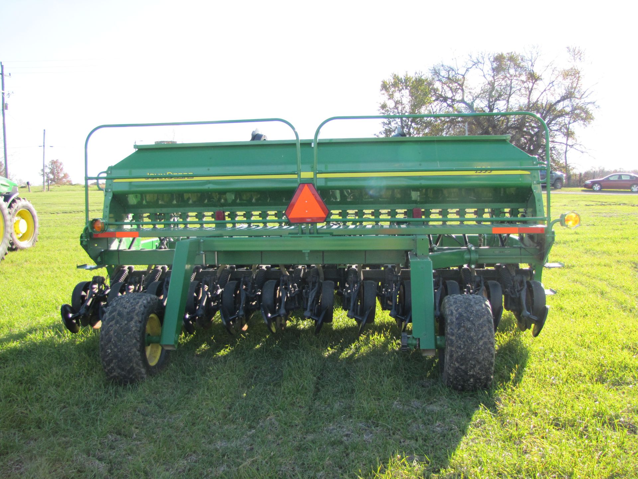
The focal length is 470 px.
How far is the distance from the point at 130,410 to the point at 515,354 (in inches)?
119

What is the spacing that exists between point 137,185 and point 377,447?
11.3 feet

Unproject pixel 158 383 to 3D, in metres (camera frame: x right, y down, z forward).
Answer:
(-1.19, 1.07, 3.49)

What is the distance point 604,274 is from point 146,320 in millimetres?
6765

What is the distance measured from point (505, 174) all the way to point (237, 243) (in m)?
2.56

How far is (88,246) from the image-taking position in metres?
4.32

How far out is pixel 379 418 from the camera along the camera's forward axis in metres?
3.01

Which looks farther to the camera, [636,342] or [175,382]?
[636,342]

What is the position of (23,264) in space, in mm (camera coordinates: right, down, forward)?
(-5506, 474, 8750)

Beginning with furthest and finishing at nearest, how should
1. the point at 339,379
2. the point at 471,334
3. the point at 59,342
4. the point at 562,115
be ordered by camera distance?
the point at 562,115 → the point at 59,342 → the point at 339,379 → the point at 471,334

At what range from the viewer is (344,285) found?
15.5 feet

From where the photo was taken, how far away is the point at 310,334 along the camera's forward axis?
4625 millimetres

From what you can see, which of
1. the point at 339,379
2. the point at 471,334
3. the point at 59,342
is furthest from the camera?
the point at 59,342

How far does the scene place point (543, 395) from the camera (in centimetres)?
325

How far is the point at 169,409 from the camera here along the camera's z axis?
317 cm

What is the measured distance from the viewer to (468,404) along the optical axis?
3115 mm

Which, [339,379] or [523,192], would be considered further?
[523,192]

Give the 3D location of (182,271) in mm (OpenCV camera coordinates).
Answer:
(-1081, 254, 3715)

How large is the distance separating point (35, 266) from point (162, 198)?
5.07 meters

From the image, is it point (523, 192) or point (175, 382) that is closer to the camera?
point (175, 382)

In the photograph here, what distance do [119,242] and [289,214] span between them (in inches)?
74.2

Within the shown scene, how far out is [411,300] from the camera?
12.1 ft

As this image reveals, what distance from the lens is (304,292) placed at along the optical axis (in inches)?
170
